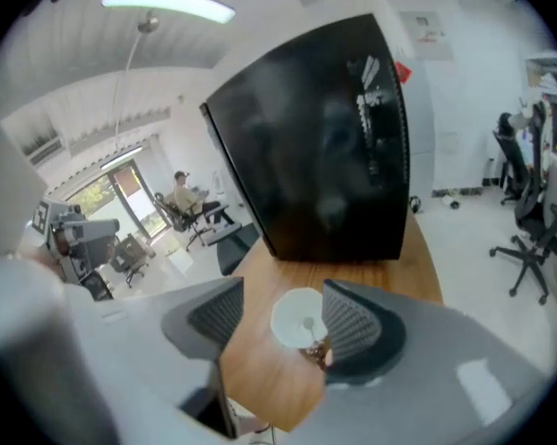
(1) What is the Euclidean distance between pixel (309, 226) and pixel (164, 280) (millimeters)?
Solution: 2766 mm
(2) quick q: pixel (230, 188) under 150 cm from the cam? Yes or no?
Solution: No
